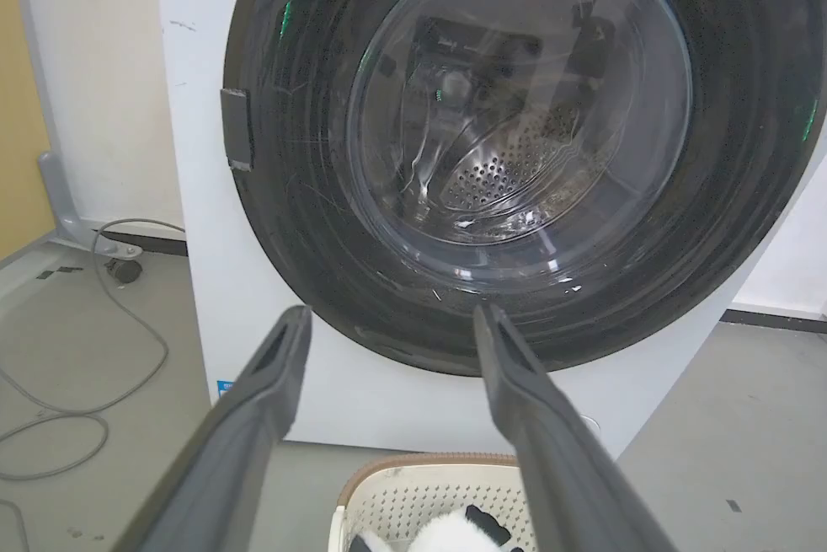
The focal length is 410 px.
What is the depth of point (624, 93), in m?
0.378
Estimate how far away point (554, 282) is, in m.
0.457
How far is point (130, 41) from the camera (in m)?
0.784
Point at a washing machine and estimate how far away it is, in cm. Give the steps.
Pixel: (533, 157)
Edges: (187, 227), (772, 227)
Apparent size = 772 - 187 = 585 px
Real size ≈ 55.7 cm
Distance from the camera = focal length · real size / apparent size = 410 · 55.7 / 585 = 39.0 cm
